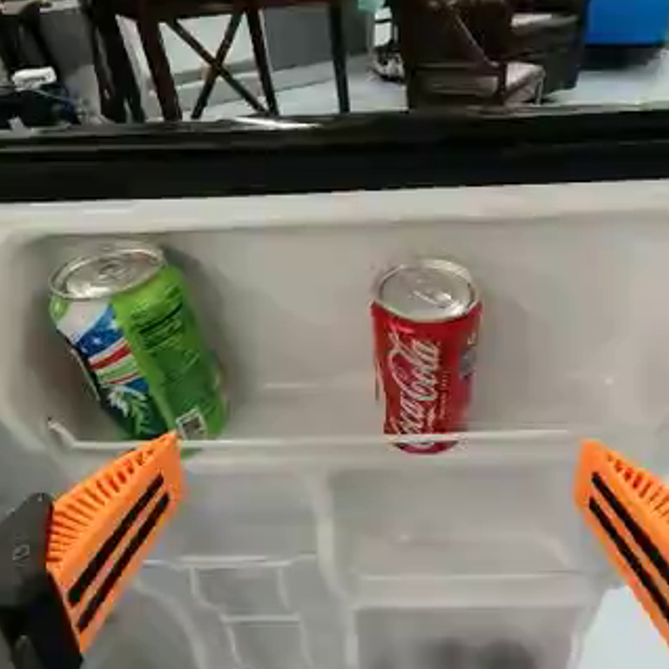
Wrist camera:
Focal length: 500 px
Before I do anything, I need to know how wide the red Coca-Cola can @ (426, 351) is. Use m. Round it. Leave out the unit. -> 0.05
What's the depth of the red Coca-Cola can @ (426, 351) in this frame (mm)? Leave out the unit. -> 244
